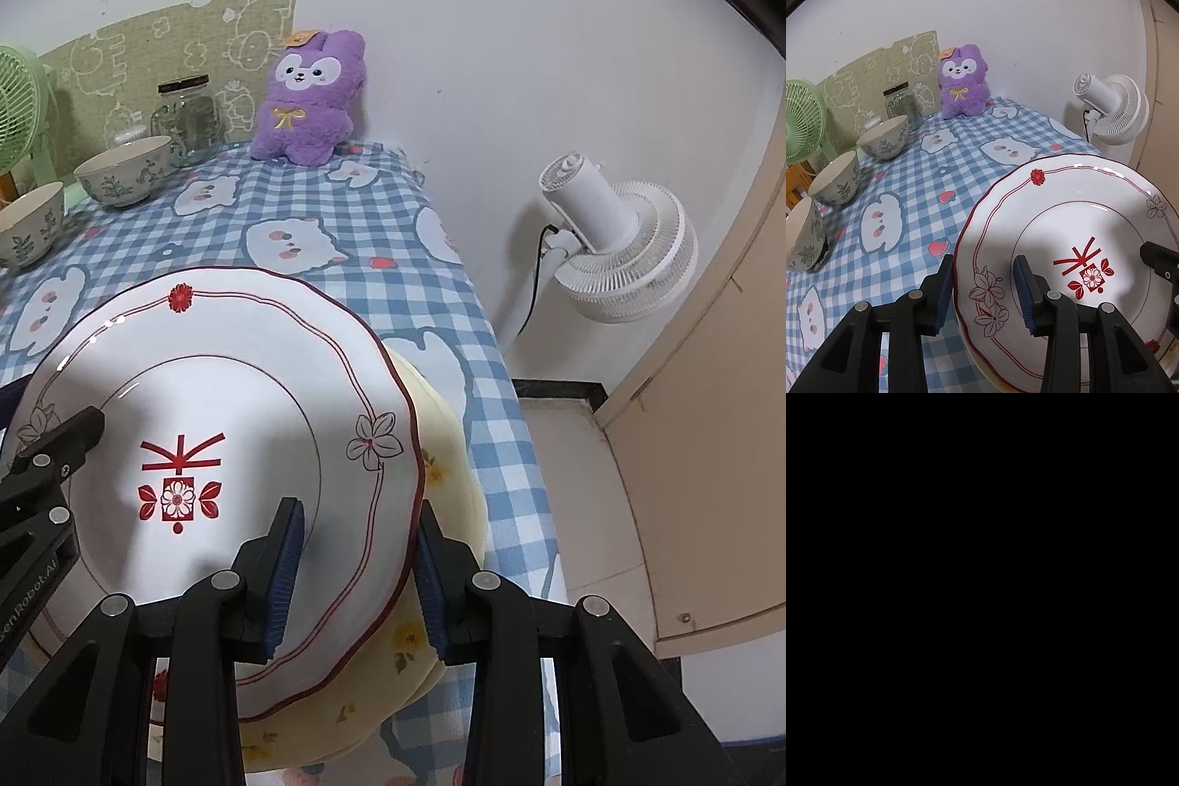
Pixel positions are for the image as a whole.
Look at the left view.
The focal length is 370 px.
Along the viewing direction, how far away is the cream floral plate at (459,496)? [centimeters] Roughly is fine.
13 cm

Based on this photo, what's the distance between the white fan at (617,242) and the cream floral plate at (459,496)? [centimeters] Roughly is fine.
54 cm

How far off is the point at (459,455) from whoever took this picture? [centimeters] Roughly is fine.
15 cm

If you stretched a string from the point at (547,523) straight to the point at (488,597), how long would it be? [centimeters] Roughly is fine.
13 cm

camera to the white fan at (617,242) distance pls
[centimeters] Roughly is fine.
47 cm

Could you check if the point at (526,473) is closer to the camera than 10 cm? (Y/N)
N

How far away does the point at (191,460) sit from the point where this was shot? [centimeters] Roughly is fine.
13 cm

